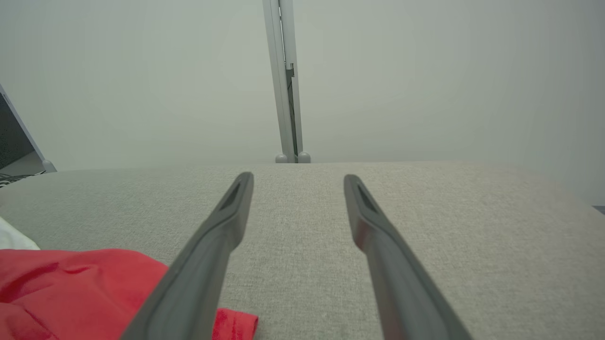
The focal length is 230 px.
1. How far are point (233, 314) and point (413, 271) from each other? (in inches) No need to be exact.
6 inches.
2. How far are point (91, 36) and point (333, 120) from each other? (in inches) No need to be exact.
28 inches.
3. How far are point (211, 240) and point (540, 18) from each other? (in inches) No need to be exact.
31 inches.
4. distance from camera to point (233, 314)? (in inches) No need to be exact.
7 inches.
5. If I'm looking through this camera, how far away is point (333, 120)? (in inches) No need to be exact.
26 inches.
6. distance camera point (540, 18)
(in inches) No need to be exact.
19 inches.
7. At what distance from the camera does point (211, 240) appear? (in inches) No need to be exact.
3 inches.
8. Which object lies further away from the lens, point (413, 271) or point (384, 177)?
Point (384, 177).
